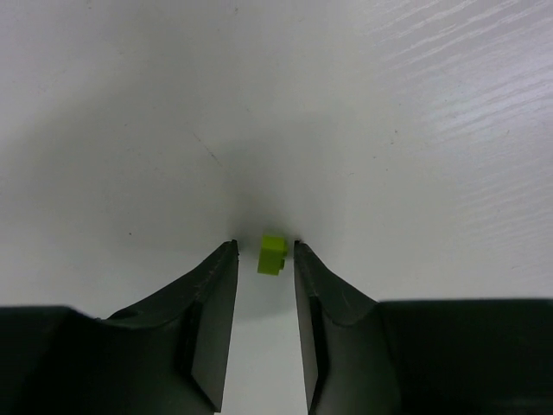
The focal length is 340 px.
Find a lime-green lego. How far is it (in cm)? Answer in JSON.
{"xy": [273, 252], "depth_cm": 14.4}
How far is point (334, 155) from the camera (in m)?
0.122
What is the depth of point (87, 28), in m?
0.104
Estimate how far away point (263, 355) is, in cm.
19.7
